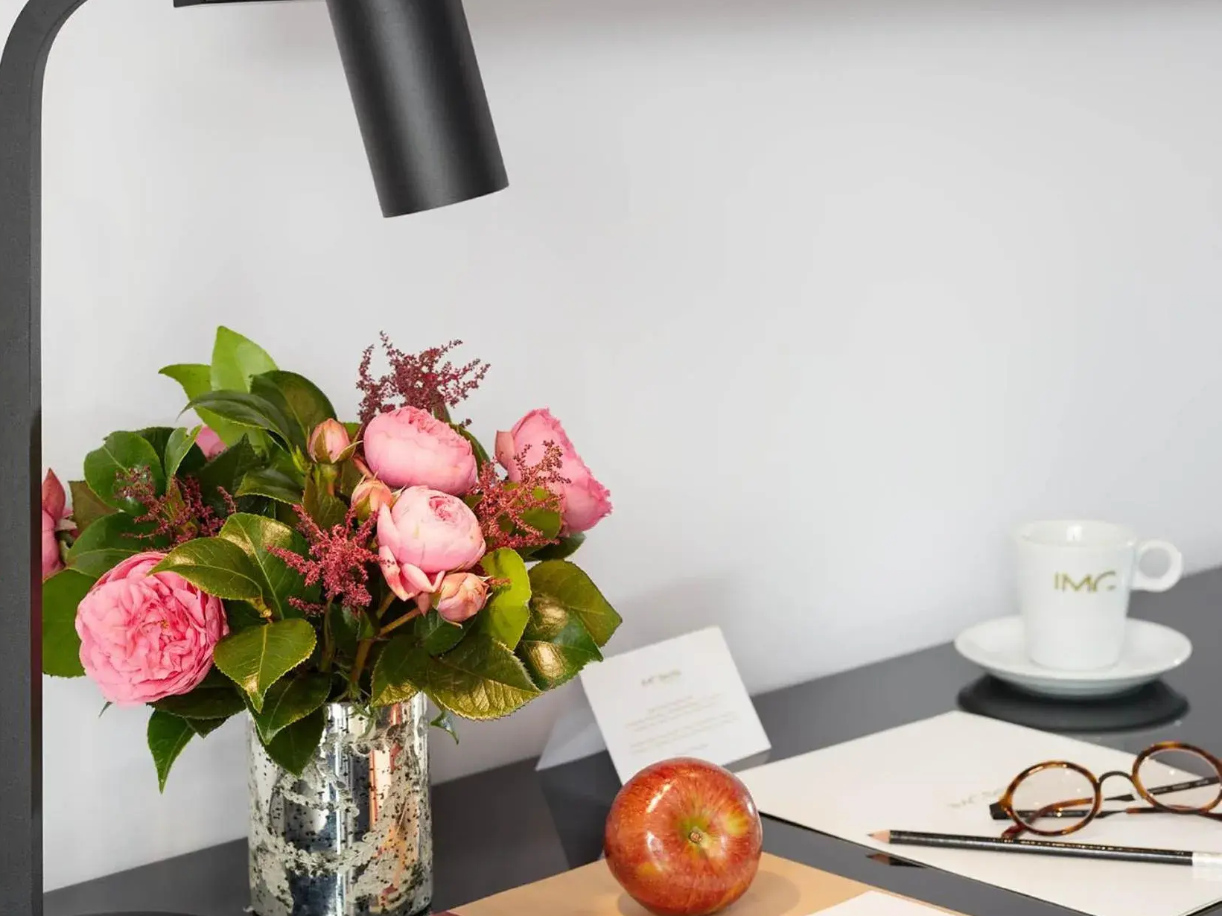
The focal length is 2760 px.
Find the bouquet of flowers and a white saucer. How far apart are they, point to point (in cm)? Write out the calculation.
Bouquet of flowers: pixel (321, 557), depth ≈ 124.6 cm
White saucer: pixel (1071, 684), depth ≈ 168.8 cm
Difference in the image plane ≈ 43.3 cm
Depth difference = 168.8 − 124.6 = 44.2 cm
Distance = √(difference in the image plane² + depth difference²) = √(43.3² + 44.2²) = 61.9 cm
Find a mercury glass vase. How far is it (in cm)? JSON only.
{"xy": [344, 822], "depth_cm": 132.7}
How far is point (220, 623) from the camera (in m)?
1.256
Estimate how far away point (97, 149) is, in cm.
138.4
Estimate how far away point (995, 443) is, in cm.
189.1
